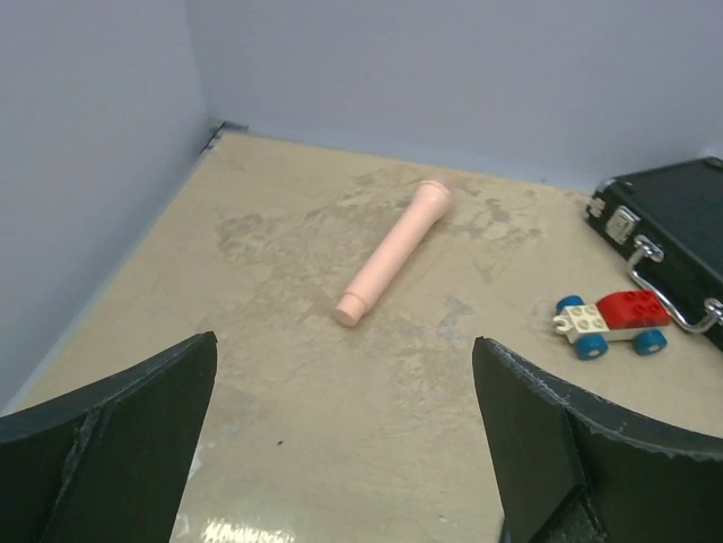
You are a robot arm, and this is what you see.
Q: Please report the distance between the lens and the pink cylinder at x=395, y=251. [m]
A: ~0.462 m
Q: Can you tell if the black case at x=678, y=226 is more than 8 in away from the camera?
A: yes
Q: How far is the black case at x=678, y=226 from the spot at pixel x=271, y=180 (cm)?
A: ~48.0 cm
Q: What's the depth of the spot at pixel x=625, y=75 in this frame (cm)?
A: ~52.7 cm
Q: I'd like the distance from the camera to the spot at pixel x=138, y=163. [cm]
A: ~52.5 cm
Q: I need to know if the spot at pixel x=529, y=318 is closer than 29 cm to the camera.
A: no
